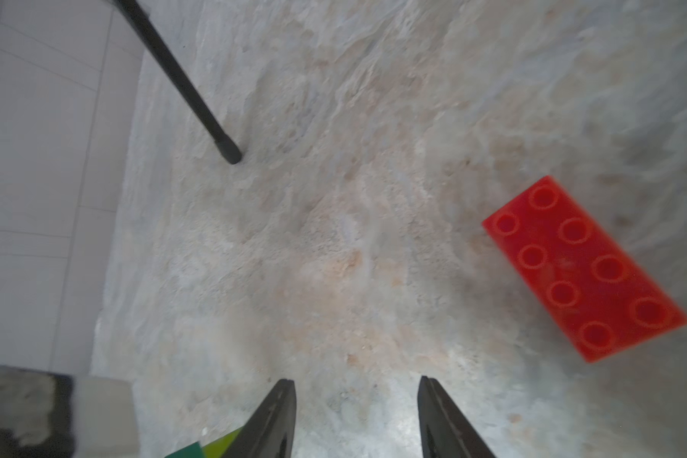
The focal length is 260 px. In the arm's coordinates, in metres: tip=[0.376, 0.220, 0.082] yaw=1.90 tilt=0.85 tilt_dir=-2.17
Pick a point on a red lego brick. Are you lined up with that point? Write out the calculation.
Red lego brick: pixel (604, 301)
Where the gripper would land, going straight down: (420, 354)
Offset right in the image ≈ 0.078 m
Offset up in the image ≈ 0.031 m
Image right, in the arm's axes = (cos(yaw), sin(yaw)) = (cos(1.90), sin(1.90)) = (-0.323, 0.946)
Image up, in the arm's axes = (-sin(yaw), cos(yaw)) = (-0.946, -0.323)
Move = offset right × image right + offset up × image up = 0.078 × (-0.323, 0.946) + 0.031 × (-0.946, -0.323) = (-0.055, 0.064) m
Target = tip + move = (0.376, 0.220) + (-0.055, 0.064) = (0.321, 0.284) m
Distance to move = √((-0.055)² + 0.064²) = 0.084 m
Lined up (within 0.02 m)? 0.084 ≥ 0.02, so no
